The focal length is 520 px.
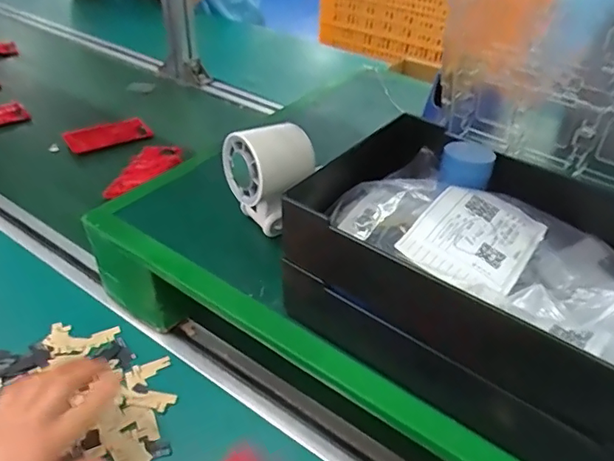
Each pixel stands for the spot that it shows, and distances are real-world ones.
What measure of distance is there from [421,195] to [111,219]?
0.287 m

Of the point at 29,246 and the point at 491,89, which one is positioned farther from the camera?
the point at 29,246

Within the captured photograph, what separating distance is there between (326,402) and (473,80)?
0.956 ft

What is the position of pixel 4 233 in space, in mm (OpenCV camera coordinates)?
(-378, 3, 653)

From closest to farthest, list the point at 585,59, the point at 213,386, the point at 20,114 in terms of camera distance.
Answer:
the point at 585,59, the point at 213,386, the point at 20,114

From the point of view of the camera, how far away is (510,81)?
35.9cm

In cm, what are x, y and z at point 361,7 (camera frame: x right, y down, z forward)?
(18.0, -72.7, 170.8)

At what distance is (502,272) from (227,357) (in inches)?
11.21

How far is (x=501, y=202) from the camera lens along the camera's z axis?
1.222 feet

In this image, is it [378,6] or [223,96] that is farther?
[378,6]

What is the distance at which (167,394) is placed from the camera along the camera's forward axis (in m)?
0.465

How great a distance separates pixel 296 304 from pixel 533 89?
0.289 metres

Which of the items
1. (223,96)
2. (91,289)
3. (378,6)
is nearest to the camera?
(91,289)

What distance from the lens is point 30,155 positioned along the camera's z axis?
788 millimetres

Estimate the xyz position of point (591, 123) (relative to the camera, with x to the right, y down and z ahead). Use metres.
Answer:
(0.189, -0.071, 0.347)

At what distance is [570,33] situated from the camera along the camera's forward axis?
0.314 meters

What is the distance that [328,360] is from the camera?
37.2 centimetres

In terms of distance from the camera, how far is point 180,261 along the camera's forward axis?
1.432 feet

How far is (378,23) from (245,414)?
1587 millimetres

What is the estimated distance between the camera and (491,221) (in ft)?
1.149

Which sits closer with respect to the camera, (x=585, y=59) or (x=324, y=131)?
(x=585, y=59)

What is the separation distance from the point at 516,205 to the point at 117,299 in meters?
0.396

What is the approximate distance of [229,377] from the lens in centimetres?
48.6
